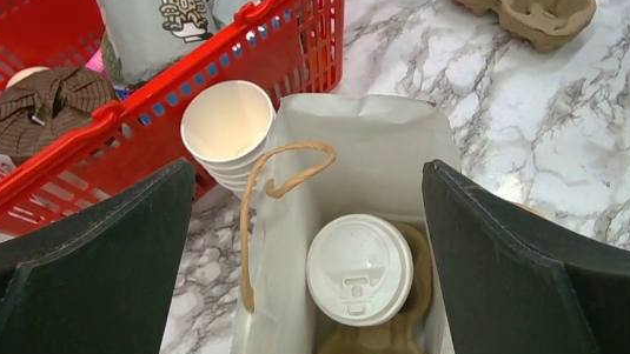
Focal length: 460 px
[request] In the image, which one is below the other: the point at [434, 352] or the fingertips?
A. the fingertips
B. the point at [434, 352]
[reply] B.
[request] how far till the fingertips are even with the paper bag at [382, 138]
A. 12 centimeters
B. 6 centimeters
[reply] A.
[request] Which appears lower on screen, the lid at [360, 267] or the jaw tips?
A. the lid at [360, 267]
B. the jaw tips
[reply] A.
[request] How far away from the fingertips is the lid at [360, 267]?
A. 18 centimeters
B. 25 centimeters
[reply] B.
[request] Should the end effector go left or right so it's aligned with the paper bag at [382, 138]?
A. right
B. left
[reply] A.
